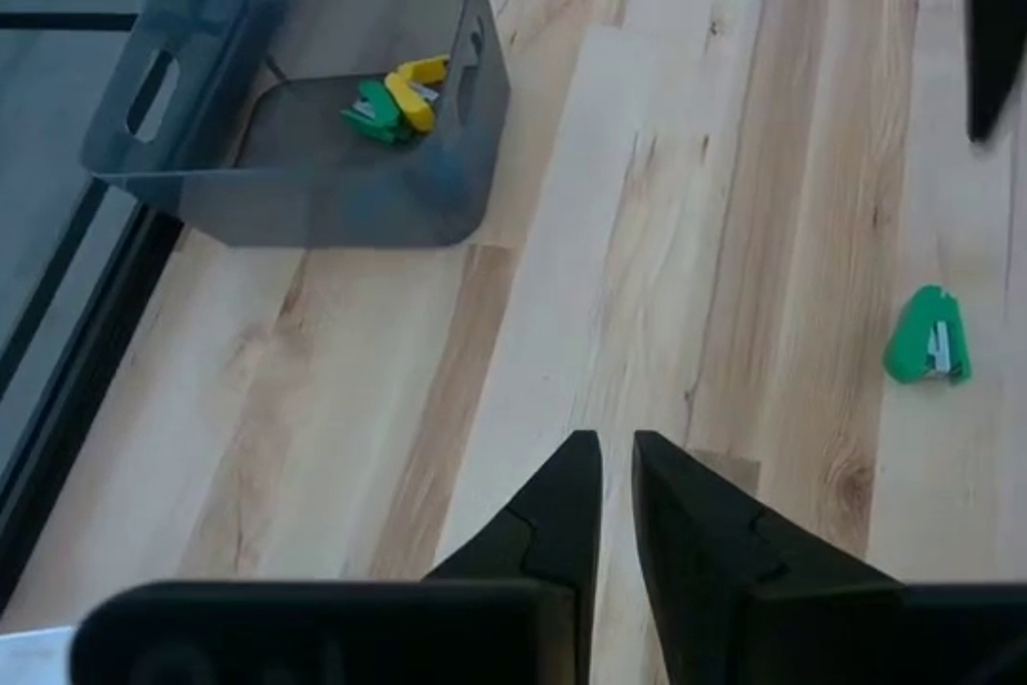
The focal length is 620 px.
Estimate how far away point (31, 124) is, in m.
1.877
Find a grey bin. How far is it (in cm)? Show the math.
Pixel: (293, 189)
Edge pixels: (92, 123), (503, 123)
Size in the image = 503 - 92 = 411 px
Actual size ~ 21.0 cm
Distance from the camera = focal length * actual size / size in the image = 620 * 21.0 / 411 = 31.7 cm
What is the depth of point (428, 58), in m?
0.368
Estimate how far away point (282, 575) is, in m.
0.290
